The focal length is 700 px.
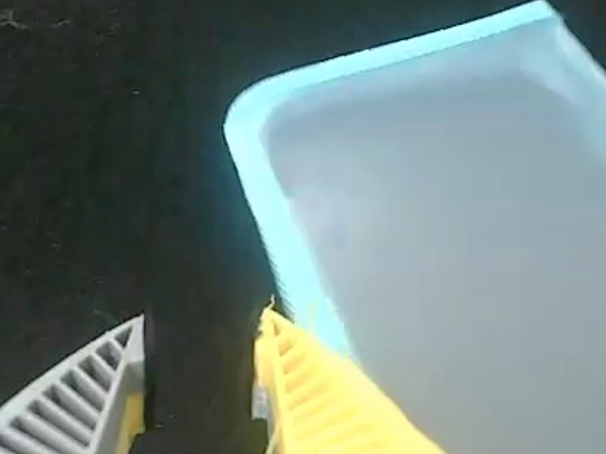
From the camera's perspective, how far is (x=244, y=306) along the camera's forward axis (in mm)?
216

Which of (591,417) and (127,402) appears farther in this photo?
(591,417)

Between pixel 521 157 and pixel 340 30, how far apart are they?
108 mm

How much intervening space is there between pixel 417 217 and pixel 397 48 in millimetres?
60

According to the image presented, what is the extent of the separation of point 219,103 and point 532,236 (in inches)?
4.76

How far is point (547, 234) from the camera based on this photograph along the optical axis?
7.69 inches

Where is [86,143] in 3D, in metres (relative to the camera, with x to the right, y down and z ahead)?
(-0.076, -0.029, 0.242)

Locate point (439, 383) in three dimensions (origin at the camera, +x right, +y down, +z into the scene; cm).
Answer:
(3.2, 3.7, 16.9)

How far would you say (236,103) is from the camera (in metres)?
0.24

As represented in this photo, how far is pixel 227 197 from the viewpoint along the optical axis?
0.23 meters

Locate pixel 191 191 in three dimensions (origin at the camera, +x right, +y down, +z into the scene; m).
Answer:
(-0.038, -0.012, 0.236)

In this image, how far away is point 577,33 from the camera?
0.969 ft

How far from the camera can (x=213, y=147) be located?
0.25 m

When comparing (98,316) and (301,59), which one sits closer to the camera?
(98,316)

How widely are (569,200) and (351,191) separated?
0.195 feet

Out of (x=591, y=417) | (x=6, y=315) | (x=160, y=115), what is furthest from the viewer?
(x=160, y=115)

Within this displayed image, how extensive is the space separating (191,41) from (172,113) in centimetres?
3.8

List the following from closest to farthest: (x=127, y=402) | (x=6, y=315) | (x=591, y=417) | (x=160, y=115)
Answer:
(x=127, y=402) → (x=591, y=417) → (x=6, y=315) → (x=160, y=115)

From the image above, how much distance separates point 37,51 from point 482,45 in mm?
160

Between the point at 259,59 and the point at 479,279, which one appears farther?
the point at 259,59

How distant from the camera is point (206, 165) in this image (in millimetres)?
243

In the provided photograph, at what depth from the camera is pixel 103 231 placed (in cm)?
22.3

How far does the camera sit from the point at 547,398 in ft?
0.56
